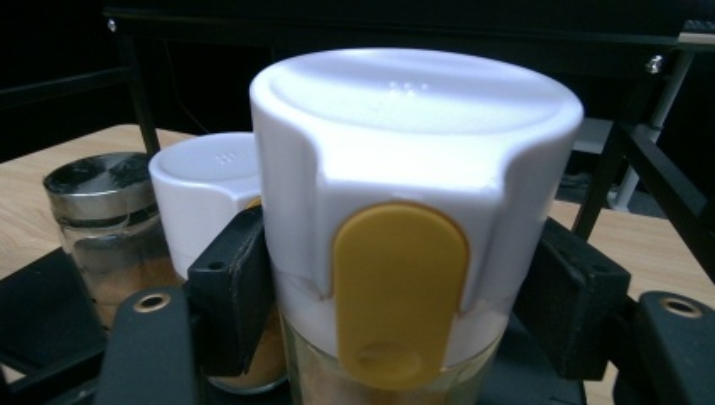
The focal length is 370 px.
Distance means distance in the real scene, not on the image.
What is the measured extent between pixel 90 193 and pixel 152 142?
182 millimetres

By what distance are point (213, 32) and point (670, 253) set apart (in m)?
0.410

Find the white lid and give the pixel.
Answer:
[413, 152]

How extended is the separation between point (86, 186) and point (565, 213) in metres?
0.388

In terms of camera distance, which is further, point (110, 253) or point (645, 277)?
point (645, 277)

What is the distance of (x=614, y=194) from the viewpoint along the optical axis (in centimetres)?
151.2

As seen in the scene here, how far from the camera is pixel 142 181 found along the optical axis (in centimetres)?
17.6

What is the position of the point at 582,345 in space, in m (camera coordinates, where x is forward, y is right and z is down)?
(0.061, 0.038, 0.024)

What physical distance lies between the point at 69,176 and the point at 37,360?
124 millimetres

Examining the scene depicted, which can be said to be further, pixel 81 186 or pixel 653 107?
pixel 653 107

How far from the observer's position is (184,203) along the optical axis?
11.8 cm

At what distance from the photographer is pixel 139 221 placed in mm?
178

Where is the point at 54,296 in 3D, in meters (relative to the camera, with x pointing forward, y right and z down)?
(0.262, -0.217, 0.067)

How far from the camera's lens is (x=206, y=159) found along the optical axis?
0.432 feet

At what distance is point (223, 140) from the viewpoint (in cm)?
14.7

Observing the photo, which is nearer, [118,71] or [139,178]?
[139,178]

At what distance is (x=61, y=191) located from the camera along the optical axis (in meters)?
0.169

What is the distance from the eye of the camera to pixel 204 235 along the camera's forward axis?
0.115m
